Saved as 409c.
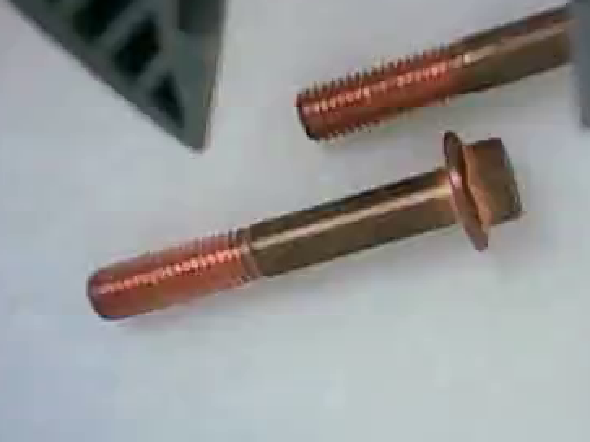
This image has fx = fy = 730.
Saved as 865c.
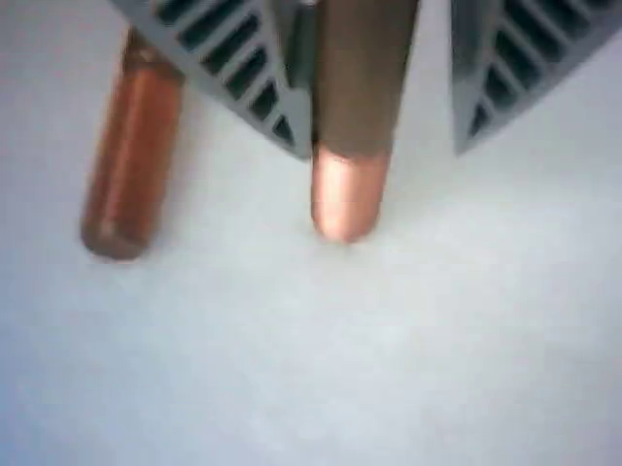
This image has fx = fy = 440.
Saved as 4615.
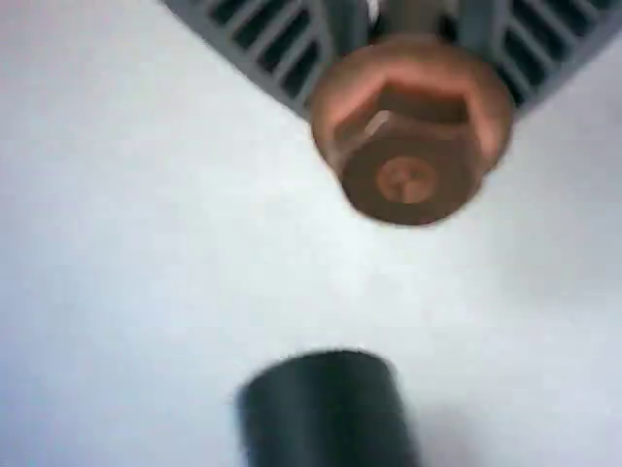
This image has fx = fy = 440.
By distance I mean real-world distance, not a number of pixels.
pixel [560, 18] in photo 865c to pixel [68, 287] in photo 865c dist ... 16.3 centimetres
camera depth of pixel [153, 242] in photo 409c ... 31.1 centimetres
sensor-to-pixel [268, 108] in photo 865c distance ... 8.9 centimetres
